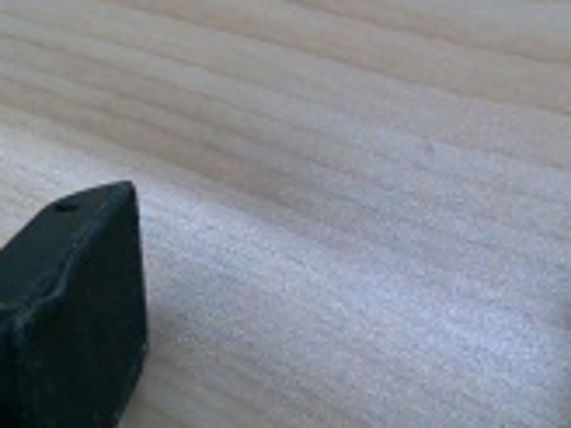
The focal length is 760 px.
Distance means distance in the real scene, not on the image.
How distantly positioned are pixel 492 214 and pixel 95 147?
6.3 cm

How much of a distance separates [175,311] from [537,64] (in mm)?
73

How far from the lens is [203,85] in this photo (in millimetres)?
127

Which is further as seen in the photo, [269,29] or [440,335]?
[269,29]

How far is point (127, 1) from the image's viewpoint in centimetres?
13.7

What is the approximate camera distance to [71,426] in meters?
0.071

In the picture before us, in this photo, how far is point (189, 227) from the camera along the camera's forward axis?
0.115m

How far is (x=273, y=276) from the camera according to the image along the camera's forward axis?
0.363 feet

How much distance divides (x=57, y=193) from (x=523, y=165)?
0.073 m

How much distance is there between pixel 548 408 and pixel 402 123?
0.049 m

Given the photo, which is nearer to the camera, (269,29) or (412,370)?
(412,370)

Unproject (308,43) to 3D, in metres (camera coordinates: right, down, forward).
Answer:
(0.004, -0.029, 0.131)

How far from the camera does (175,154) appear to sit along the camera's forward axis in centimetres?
12.1

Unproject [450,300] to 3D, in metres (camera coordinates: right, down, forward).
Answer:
(0.024, 0.012, 0.107)

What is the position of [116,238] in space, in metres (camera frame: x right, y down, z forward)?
(-0.018, 0.003, 0.084)

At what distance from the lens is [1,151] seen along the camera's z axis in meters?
0.123

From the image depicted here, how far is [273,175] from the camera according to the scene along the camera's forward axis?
119 mm

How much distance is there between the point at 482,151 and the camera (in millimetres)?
119

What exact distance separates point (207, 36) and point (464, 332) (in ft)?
0.220
